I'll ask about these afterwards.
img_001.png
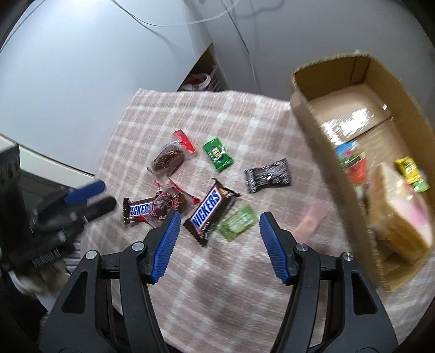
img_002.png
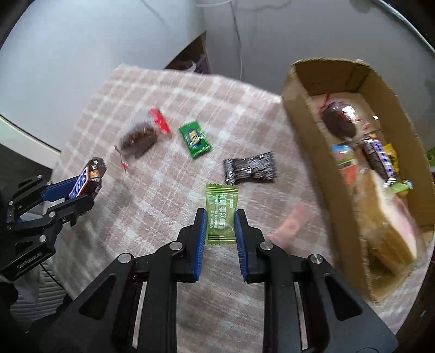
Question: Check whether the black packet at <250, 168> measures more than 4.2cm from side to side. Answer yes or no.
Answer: no

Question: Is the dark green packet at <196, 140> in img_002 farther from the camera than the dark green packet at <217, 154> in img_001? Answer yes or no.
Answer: no

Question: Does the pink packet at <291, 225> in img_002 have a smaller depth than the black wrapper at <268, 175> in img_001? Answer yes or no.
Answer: yes

